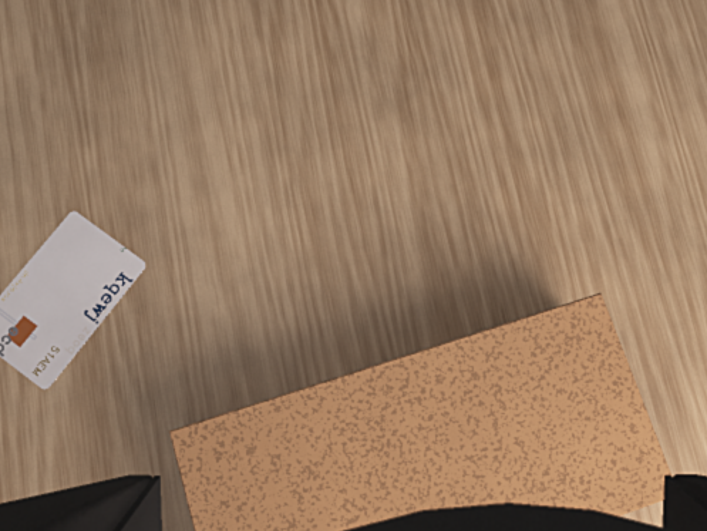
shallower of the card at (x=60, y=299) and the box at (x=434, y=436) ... box
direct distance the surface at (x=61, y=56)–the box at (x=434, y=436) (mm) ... 305
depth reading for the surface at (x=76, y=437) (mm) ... 332
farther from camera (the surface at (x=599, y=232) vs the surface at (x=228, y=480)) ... surface at (x=599, y=232)
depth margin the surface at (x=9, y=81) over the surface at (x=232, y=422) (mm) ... 82
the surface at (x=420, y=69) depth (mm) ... 380
